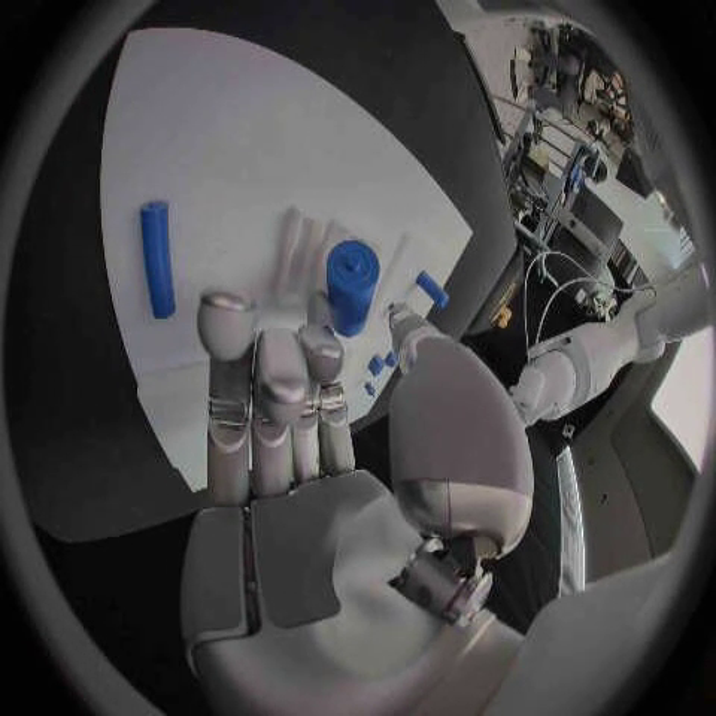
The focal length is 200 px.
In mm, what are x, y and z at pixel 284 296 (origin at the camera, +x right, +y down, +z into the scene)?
(-52, -38, 147)

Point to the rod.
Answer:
[155, 258]

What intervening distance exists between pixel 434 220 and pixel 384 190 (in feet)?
0.28

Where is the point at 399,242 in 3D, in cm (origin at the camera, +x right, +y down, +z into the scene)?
(4.6, -9.0, 18.2)

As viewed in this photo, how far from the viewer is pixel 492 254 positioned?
37.1 cm

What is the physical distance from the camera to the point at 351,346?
246mm

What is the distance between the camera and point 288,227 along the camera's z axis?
116mm

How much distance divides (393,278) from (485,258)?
300mm

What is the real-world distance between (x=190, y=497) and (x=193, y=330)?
0.28 metres

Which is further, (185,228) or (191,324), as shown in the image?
(191,324)

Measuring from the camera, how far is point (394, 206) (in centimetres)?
15.2

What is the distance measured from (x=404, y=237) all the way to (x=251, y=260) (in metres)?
0.14

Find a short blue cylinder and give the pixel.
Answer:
[352, 285]

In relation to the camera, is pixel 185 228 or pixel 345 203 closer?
pixel 185 228

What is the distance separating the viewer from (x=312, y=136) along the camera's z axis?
0.09 m

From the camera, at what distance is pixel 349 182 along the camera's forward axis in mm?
119

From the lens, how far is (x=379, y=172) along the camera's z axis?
12.4cm

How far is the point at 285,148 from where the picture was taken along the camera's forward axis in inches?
3.33

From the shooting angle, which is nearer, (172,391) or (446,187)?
(172,391)
